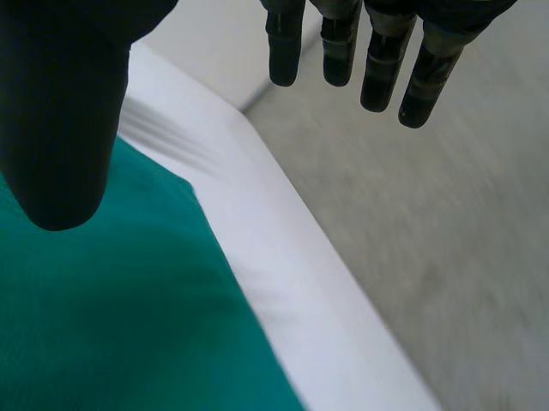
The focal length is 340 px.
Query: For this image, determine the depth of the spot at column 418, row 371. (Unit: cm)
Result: 51.3 cm.
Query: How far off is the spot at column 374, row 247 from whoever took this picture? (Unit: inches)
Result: 23.7 in.
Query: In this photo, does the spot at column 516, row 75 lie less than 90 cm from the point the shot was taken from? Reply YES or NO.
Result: YES.
